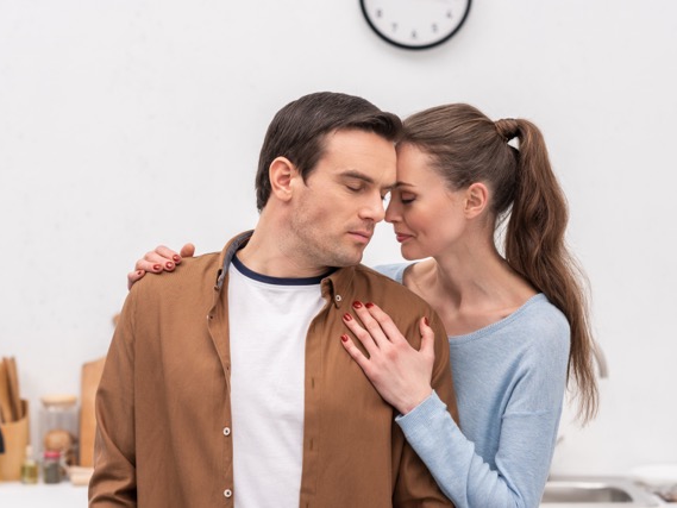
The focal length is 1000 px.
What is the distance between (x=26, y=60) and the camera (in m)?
2.81

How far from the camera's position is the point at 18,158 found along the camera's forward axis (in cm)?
283

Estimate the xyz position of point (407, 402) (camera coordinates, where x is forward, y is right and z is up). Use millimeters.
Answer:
(1522, 105, -227)

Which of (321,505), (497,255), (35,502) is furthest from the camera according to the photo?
(35,502)

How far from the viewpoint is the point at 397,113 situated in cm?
285

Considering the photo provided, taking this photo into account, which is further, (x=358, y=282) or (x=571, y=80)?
(x=571, y=80)

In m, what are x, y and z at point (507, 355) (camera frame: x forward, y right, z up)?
(1.66, 0.28, -0.17)

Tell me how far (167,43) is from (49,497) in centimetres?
128

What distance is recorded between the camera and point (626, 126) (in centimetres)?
288

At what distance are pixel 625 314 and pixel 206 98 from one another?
1.36m

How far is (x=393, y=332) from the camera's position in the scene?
158cm

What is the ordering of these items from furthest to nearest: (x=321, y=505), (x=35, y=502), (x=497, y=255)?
(x=35, y=502)
(x=497, y=255)
(x=321, y=505)

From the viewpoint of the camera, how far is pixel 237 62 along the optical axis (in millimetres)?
2839

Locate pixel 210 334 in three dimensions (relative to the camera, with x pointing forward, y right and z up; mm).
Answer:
(1539, -198, -125)

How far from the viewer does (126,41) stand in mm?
2819

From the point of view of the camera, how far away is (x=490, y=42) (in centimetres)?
287

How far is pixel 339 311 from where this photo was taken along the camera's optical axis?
1.59 m

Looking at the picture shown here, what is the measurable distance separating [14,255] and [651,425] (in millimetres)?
1909

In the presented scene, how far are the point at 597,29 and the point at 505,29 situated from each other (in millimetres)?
267

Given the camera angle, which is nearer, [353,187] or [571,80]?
[353,187]

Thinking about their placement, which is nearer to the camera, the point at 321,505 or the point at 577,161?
the point at 321,505

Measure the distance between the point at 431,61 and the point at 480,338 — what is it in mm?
1360

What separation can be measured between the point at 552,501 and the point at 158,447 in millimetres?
1504
